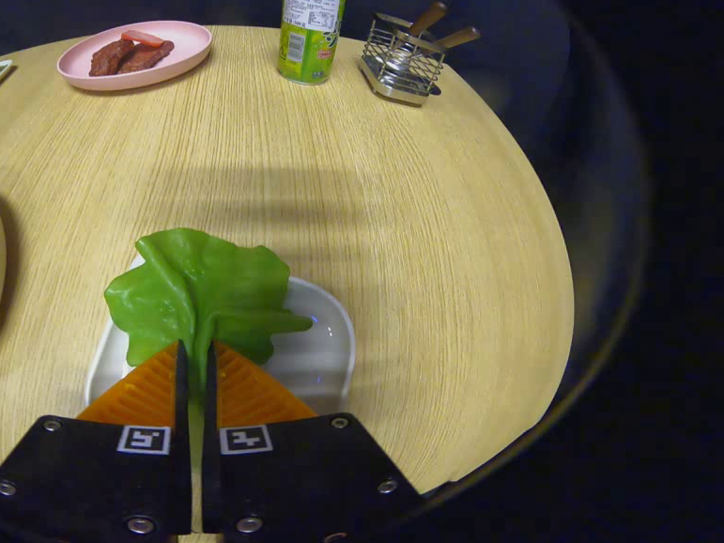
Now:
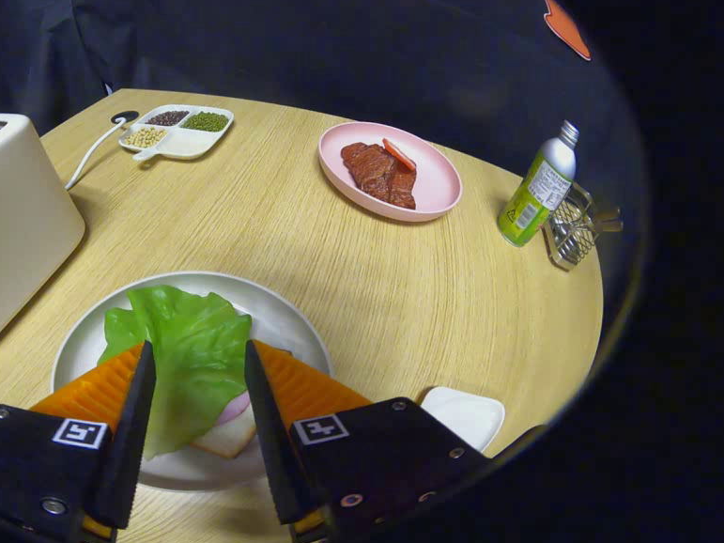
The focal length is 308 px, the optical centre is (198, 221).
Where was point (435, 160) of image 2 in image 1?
[189, 32]
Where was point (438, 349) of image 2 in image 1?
[165, 196]
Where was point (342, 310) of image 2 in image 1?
[49, 181]
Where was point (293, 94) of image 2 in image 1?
[84, 28]
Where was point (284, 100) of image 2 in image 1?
[79, 35]
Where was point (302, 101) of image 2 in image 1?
[94, 31]
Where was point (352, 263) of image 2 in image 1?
[69, 139]
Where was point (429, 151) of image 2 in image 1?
[188, 29]
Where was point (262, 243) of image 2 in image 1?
out of view
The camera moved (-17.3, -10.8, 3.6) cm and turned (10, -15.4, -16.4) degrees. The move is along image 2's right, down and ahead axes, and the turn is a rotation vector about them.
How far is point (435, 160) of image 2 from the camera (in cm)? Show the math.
Same point in image 1: (189, 32)
Lens distortion: too large to triangulate
Depth ≈ 33.8 cm
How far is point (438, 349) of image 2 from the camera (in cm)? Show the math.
Same point in image 1: (165, 196)
Lens distortion: too large to triangulate
Depth ≈ 18.6 cm
